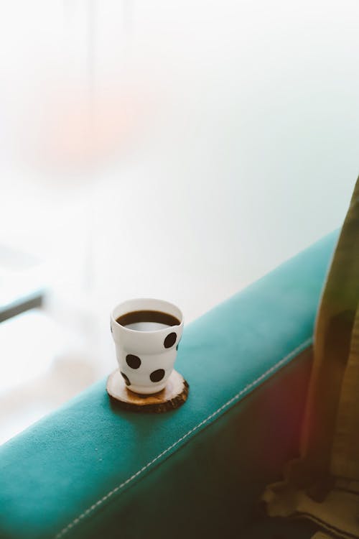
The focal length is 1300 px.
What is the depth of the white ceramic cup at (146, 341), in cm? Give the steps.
Edges: (146, 298), (146, 395)
Physical size ≈ 10.8 cm
Size in pixels = 395 - 298 = 97 px
Distance from the camera = focal length · physical size / size in pixels = 1300 · 10.8 / 97 = 144.7 cm
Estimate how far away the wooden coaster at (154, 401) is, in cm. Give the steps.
Edges: (106, 390), (188, 390)
Physical size ≈ 9.4 cm
Size in pixels = 188 - 106 = 82 px
Distance from the camera = focal length · physical size / size in pixels = 1300 · 9.4 / 82 = 149.0 cm
